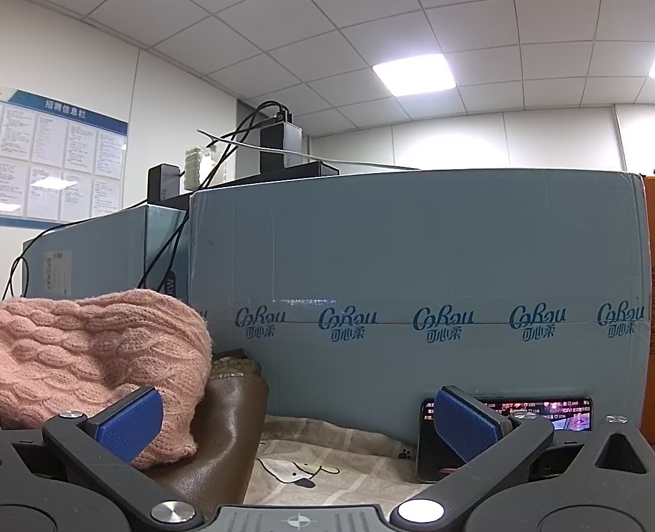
sweater (x, y):
(x=84, y=354)
the spot at pixel (x=56, y=389) camera depth:
0.238 m
the brown leather garment z-depth:
0.257 m
